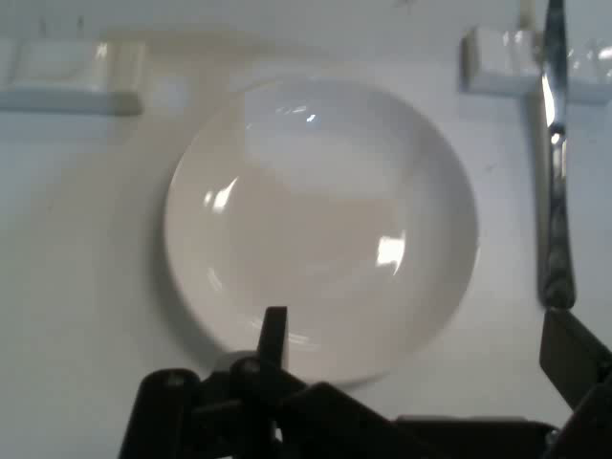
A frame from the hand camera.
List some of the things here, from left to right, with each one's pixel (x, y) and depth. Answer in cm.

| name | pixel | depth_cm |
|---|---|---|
| white plate | [339, 205] | 35.6 |
| silver knife | [557, 281] | 35.0 |

